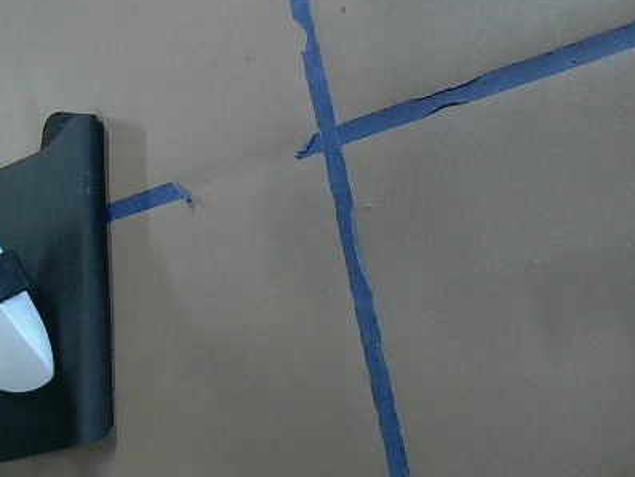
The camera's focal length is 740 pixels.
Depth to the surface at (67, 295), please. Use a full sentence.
The camera sees the surface at (67, 295) at a depth of 401 mm.
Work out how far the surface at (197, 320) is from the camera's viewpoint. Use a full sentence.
The image puts the surface at (197, 320) at a depth of 379 mm.
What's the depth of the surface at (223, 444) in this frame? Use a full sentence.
The estimated depth of the surface at (223, 444) from the camera is 369 mm.
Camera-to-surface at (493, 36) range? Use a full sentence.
The image puts the surface at (493, 36) at a depth of 323 mm.
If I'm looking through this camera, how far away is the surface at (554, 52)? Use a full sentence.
The surface at (554, 52) sits 312 mm from the camera.
